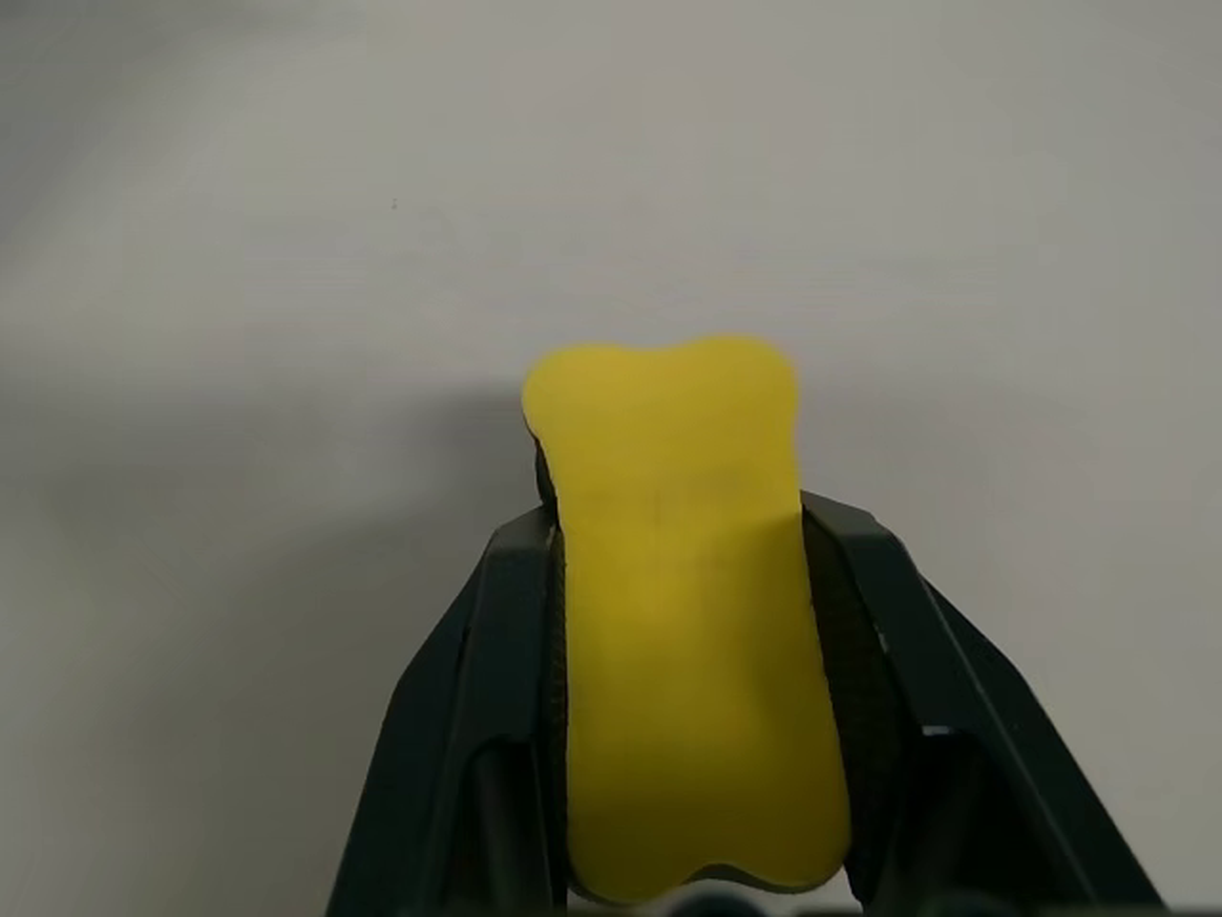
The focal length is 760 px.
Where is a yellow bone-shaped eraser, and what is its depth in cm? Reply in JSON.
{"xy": [688, 612], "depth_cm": 8.1}
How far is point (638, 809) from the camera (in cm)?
7.2
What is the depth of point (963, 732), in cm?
6.0
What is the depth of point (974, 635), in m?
0.069
